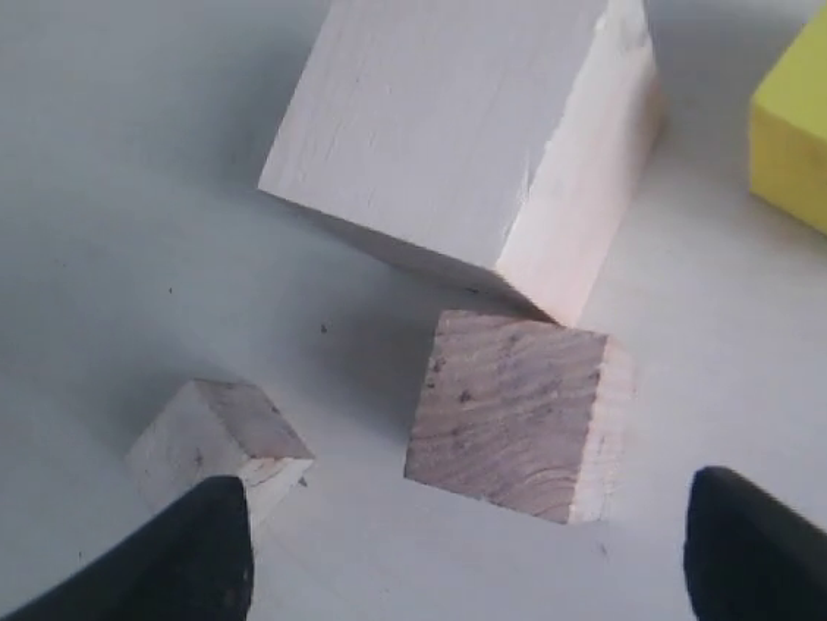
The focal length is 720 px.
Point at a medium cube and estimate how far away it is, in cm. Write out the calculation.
Pixel: (513, 413)
Edge pixels: (501, 505), (539, 321)
Size in pixels = √((539 − 501)² + (505 − 321)²) = 188 px
Real size ≈ 4.9 cm
Depth = focal length × real size ÷ size in pixels = 720 × 4.9 ÷ 188 = 18.8 cm
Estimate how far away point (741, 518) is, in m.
0.099
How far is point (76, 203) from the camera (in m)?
0.346
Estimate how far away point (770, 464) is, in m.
0.214
